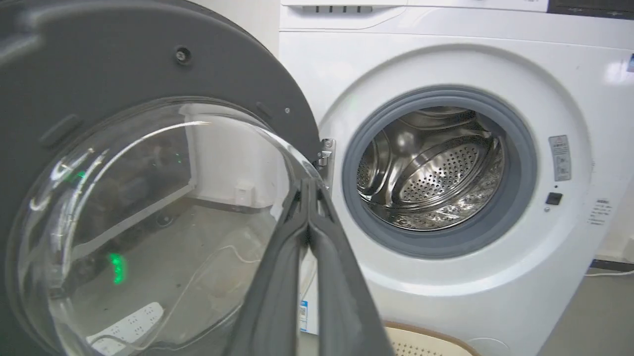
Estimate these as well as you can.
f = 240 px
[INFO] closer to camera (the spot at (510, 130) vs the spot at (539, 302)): The spot at (510, 130)
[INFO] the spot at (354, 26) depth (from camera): 374 millimetres
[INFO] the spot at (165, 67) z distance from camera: 208 millimetres
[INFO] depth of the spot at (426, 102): 396 millimetres
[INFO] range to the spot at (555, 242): 409 millimetres
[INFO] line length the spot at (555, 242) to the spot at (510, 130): 228 millimetres
